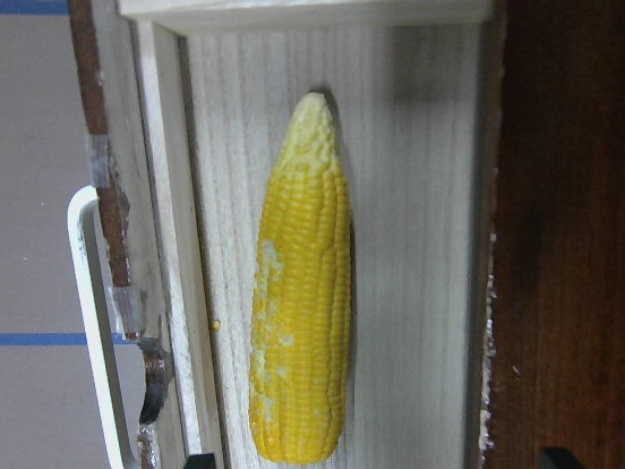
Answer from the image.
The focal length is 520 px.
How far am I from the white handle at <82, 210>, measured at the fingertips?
18 centimetres, roughly.
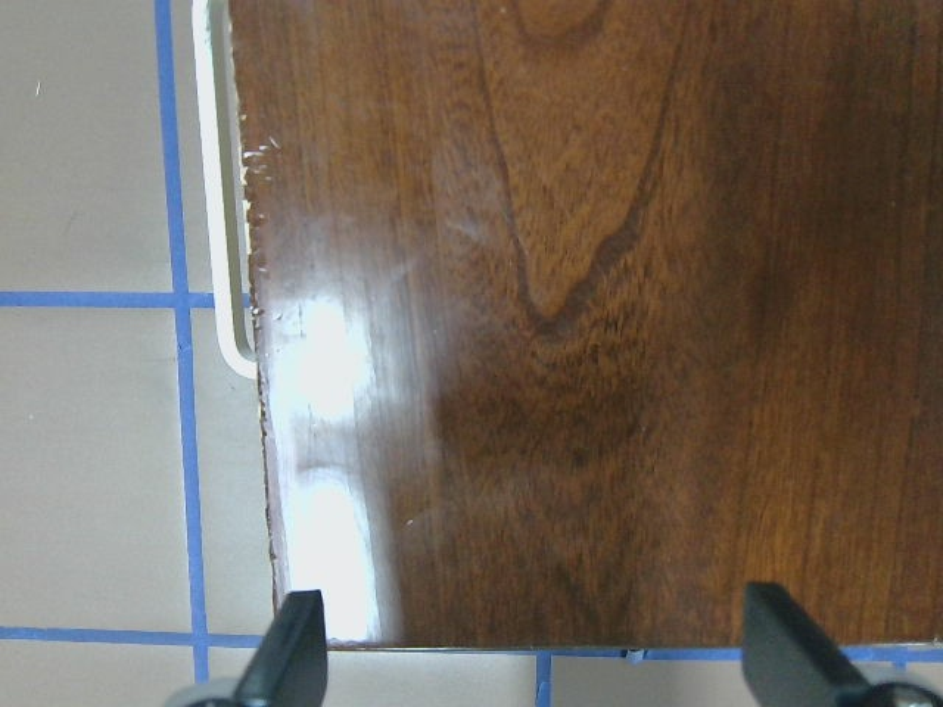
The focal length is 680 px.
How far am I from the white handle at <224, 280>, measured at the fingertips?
19 centimetres, roughly.
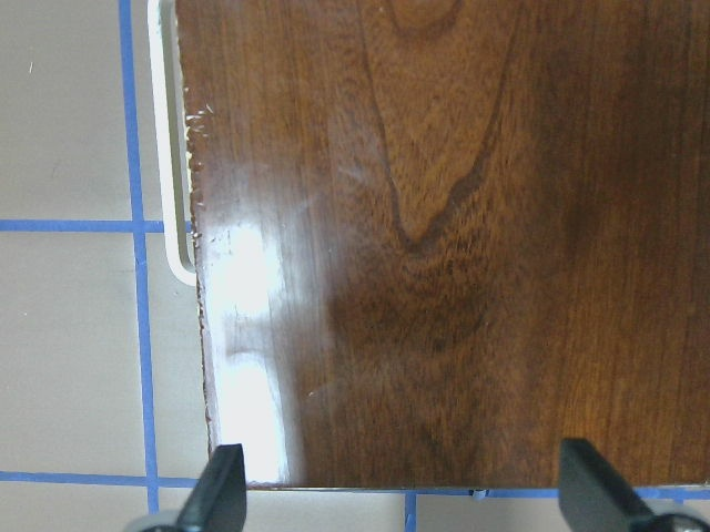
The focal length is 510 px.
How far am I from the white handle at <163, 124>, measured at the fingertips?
22 centimetres, roughly.
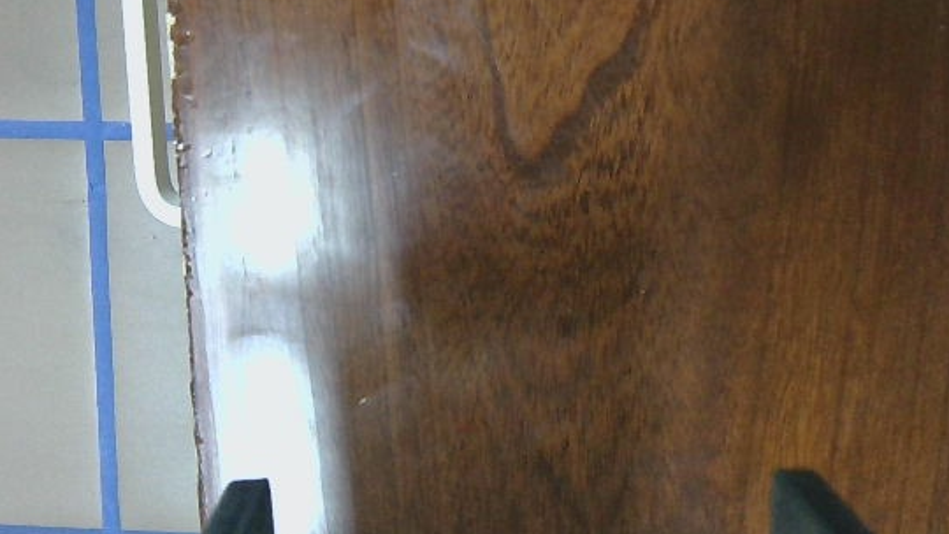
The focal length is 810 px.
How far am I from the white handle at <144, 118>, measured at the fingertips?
19 centimetres, roughly.
